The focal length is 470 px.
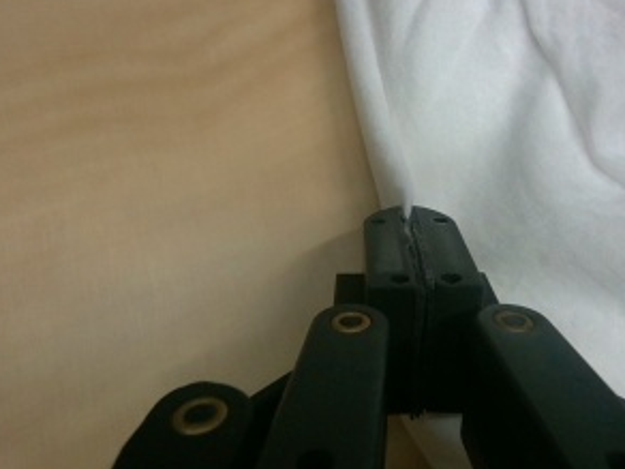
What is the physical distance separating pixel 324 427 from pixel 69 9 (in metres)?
0.162

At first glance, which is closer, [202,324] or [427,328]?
[427,328]

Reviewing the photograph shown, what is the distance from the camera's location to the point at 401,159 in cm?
12.6

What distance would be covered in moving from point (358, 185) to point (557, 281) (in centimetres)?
6.1

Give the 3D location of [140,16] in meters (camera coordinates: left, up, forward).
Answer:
(0.056, 0.071, 0.158)

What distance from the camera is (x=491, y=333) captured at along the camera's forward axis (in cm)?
6.8

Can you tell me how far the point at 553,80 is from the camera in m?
0.149

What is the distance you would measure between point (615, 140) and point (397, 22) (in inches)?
3.20

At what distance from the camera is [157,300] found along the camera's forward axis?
0.129 metres

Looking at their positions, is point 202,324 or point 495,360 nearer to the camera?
point 495,360

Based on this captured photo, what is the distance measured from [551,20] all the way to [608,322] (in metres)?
0.111

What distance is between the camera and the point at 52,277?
131mm

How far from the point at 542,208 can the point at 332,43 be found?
88 mm

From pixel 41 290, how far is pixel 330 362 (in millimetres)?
99

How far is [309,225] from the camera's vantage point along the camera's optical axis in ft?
0.456

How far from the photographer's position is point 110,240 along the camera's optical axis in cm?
13.5

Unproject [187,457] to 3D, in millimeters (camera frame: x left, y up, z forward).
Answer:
(14, -24, 52)

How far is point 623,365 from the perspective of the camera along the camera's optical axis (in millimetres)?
108

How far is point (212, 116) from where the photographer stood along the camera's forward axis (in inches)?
5.80

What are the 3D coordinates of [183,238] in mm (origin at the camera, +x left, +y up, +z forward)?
(36, -1, 135)
